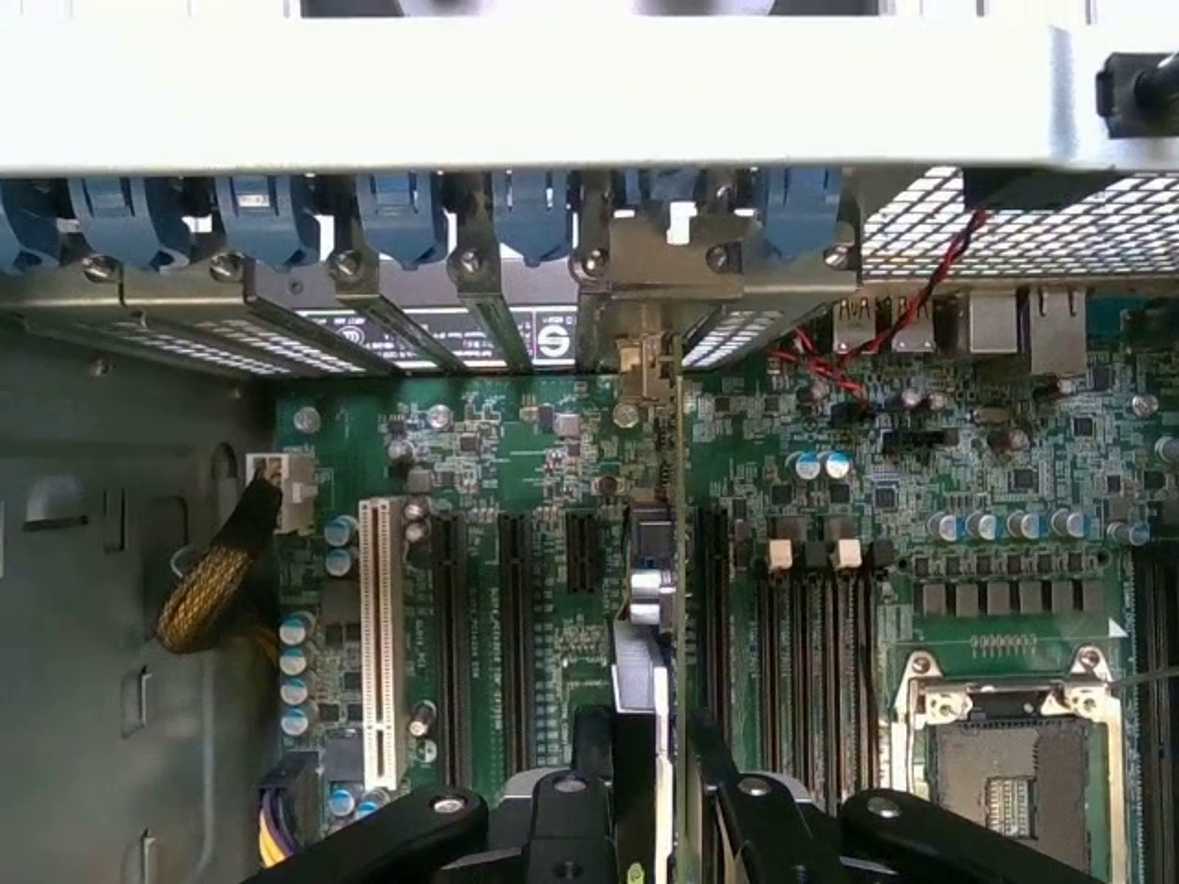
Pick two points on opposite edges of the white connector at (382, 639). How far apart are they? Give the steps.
True size ~ 8.5 cm
Opposite edges: (381, 498), (385, 785)
Size in pixels = sqrt((385 - 381)**2 + (785 - 498)**2) = 287 px
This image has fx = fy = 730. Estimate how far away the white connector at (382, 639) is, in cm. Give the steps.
Depth = focal length * true size / size in pixels = 730 * 8.5 / 287 = 21.6 cm
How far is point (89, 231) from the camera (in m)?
0.106
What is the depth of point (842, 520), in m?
0.229
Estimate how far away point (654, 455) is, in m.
0.232
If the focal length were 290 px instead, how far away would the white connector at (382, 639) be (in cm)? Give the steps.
Depth = focal length * true size / size in pixels = 290 * 8.5 / 287 = 8.6 cm
